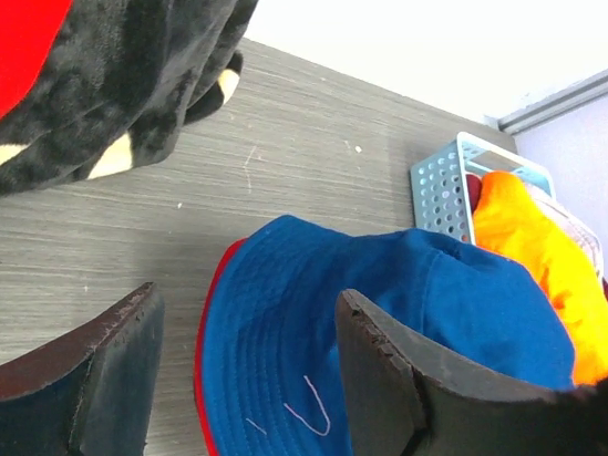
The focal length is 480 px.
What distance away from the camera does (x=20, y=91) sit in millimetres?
190

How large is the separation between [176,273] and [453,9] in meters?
0.445

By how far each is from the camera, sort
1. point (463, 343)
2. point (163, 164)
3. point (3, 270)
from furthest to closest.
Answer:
point (163, 164) → point (3, 270) → point (463, 343)

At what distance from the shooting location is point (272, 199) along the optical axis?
493mm

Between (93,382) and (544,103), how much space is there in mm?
897

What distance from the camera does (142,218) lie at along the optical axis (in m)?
0.397

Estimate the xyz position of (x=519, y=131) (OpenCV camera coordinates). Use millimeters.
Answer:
(375, -169, 881)

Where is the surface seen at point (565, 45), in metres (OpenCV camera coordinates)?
(0.353, -0.247, 0.692)

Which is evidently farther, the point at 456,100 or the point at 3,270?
the point at 456,100

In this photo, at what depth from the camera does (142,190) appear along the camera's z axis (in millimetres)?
403

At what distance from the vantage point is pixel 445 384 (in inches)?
2.93

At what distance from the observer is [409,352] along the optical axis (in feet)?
0.304

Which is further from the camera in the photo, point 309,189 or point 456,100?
point 456,100

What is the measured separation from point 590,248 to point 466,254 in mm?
457

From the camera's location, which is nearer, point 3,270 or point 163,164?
point 3,270

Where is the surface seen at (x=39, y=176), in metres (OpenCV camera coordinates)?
(-0.161, -0.032, 0.277)

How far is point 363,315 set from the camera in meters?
0.116

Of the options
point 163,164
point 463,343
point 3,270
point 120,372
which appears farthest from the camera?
point 163,164

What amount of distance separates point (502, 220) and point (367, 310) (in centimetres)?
51.2

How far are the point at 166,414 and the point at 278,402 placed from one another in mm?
146

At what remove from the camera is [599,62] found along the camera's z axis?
29.27 inches

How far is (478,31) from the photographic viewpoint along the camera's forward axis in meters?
0.628

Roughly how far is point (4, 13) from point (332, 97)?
0.462 meters
